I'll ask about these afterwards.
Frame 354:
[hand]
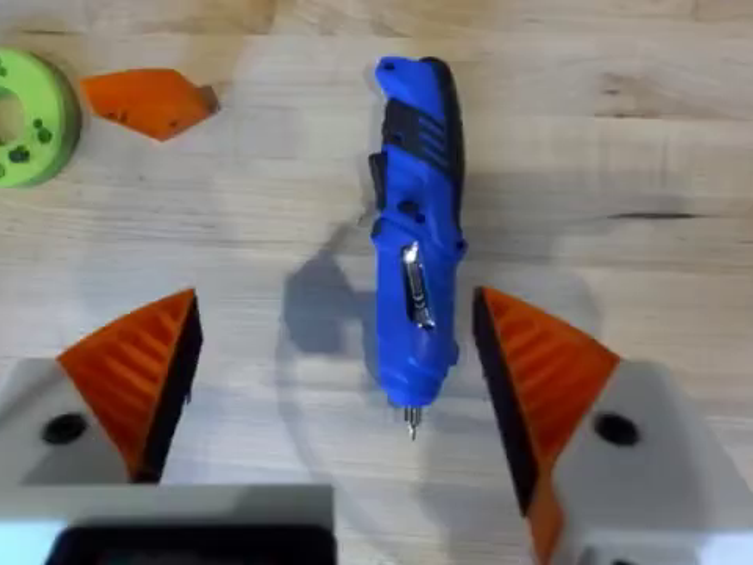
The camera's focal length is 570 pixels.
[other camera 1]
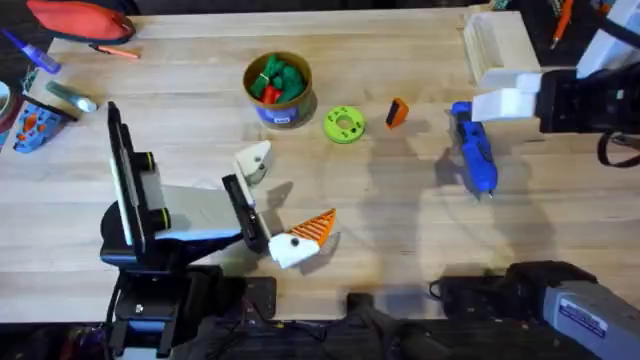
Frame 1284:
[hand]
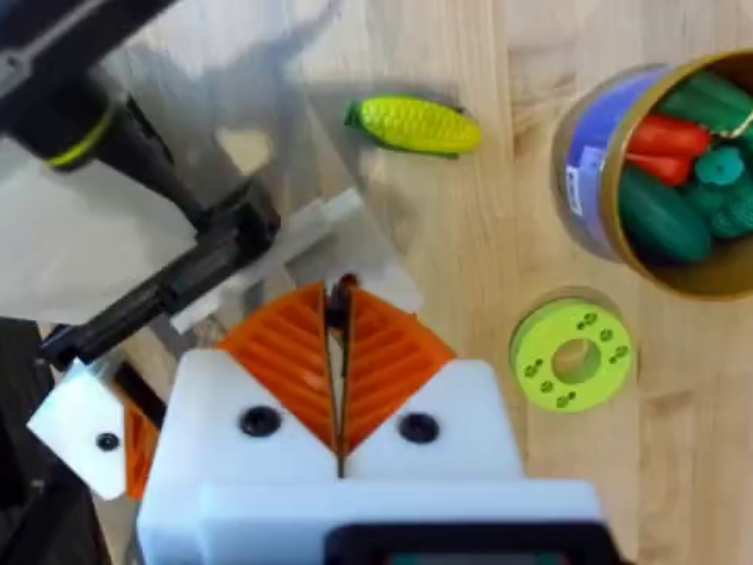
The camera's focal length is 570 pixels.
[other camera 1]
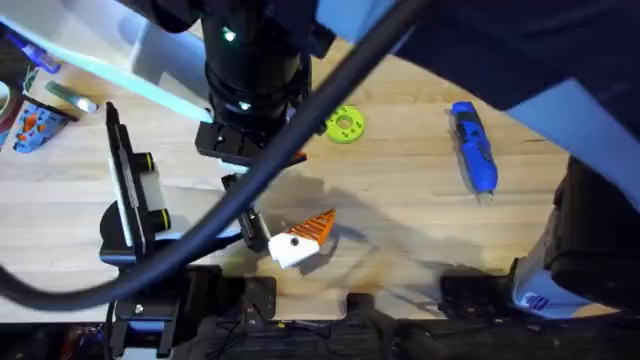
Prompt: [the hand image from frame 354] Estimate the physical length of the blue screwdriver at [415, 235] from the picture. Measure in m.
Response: 0.200

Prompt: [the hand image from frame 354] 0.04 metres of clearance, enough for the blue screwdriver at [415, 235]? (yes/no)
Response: No

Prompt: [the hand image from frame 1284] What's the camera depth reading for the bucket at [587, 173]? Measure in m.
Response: 0.342

